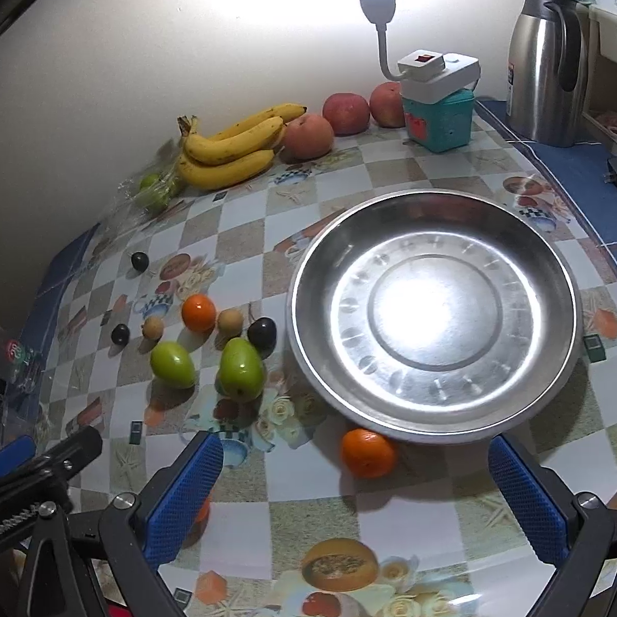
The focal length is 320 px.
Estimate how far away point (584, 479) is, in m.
0.169
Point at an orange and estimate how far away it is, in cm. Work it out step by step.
Position in the image: (370, 455)
Edges: (341, 453), (396, 453)
Apparent size = 396 − 341 = 55 px
Real size ≈ 3.4 cm
Distance = focal length × real size ÷ apparent size = 320 × 3.4 ÷ 55 = 19.8 cm
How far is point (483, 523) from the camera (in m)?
0.173
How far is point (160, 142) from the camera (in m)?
0.423
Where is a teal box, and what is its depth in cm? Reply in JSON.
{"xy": [441, 126], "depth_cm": 31.5}
